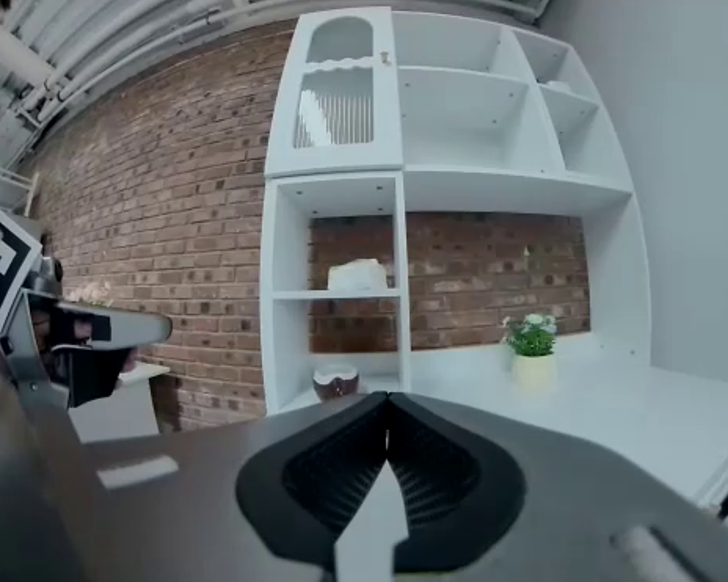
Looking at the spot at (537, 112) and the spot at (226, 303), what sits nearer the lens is the spot at (537, 112).
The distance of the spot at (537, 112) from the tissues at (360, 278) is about 65 centimetres.
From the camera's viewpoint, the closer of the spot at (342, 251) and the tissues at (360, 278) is the tissues at (360, 278).
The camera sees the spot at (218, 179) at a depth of 81 centimetres.
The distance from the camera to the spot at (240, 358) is 78 centimetres.
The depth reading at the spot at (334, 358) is 68 centimetres.
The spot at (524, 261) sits 72 centimetres from the camera.
